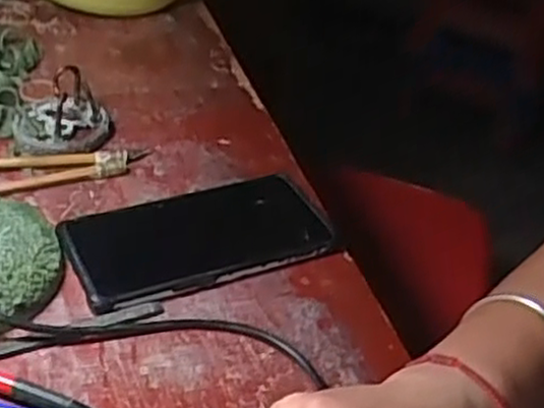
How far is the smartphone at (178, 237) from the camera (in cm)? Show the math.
Edges: (72, 269), (318, 210)
Actual size across the line of sight: about 15.8 cm
Apparent size = sqrt((318 - 72)^2 + (269 - 210)^2) = 253 px
Focal length: about 760 px
Distance = focal length * actual size / apparent size = 760 * 15.8 / 253 = 47.5 cm
